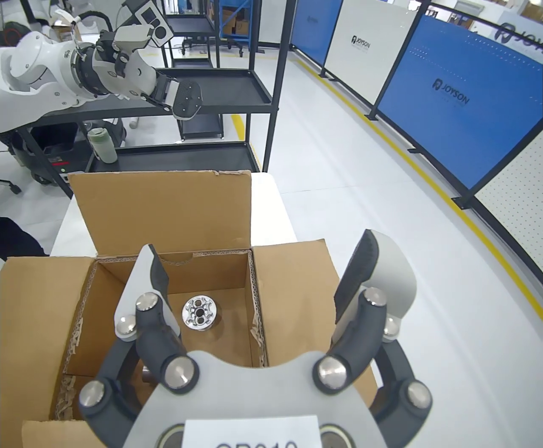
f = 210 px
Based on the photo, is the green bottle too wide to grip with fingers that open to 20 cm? Nope
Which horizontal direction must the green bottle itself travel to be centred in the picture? Right
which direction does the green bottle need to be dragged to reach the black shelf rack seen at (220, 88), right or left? Right
